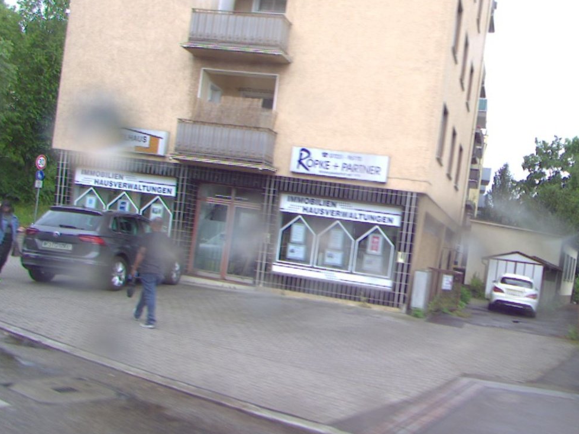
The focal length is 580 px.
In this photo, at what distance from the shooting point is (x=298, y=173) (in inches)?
619

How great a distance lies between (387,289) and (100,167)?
8.96 meters

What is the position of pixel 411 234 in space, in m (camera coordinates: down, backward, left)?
(0.42, -14.69, -3.13)

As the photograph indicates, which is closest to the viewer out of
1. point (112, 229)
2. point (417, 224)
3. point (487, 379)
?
point (487, 379)

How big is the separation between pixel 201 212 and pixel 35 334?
9.90 metres

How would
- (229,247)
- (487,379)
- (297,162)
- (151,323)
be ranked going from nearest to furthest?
(487,379)
(151,323)
(297,162)
(229,247)

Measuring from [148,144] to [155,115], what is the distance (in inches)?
33.6

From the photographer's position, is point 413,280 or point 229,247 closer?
point 413,280

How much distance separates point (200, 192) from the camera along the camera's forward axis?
17.6 m

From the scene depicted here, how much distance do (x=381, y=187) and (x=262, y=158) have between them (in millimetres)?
3176

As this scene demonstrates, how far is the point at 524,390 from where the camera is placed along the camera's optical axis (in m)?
6.87

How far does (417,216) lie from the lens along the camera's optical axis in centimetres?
1469

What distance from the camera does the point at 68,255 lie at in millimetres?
12476

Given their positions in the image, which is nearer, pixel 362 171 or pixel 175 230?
pixel 362 171

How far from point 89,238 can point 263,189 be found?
16.6 ft

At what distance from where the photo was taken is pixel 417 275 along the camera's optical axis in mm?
14621

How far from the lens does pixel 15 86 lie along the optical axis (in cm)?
5243

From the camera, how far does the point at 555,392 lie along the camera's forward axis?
686cm

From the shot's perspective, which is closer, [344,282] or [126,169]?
[344,282]

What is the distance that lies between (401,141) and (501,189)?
42.6 m

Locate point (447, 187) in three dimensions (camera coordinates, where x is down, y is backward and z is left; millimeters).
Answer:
(-957, -18405, -5088)

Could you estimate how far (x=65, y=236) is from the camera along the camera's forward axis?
12.5 metres

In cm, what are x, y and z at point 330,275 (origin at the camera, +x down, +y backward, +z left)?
(149, -1557, -112)
